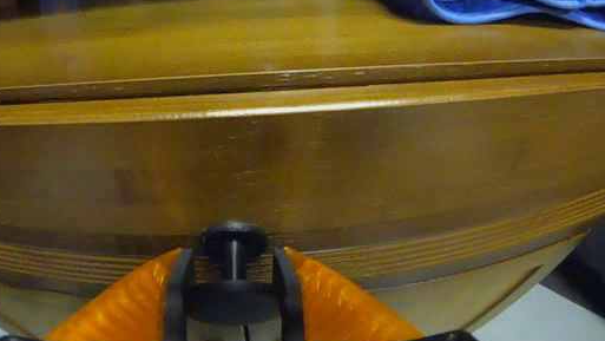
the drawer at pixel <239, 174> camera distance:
11.8cm
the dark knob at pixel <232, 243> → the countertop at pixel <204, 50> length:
7.9cm
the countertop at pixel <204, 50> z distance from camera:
12.8cm
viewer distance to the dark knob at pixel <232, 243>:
13.1cm
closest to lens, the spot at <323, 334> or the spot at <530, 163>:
the spot at <323, 334>
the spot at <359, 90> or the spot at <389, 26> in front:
the spot at <359, 90>
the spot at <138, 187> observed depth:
11.6cm
